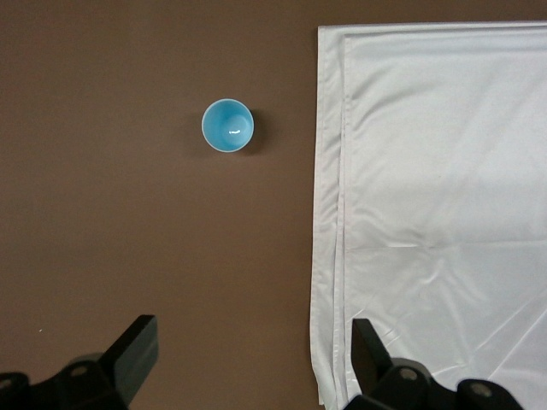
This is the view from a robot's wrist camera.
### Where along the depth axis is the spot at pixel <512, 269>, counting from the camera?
0.576 m

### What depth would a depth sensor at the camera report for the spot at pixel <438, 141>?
0.551 m

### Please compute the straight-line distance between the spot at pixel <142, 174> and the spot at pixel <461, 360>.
0.668 m

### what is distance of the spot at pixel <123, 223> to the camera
0.594 m

